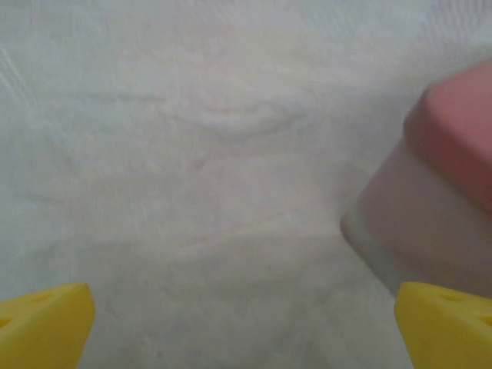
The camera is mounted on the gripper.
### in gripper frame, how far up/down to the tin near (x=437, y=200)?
up 0.9 in

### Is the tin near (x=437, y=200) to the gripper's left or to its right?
right

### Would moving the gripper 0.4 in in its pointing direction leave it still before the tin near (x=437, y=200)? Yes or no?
yes

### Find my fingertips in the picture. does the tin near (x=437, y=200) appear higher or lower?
higher

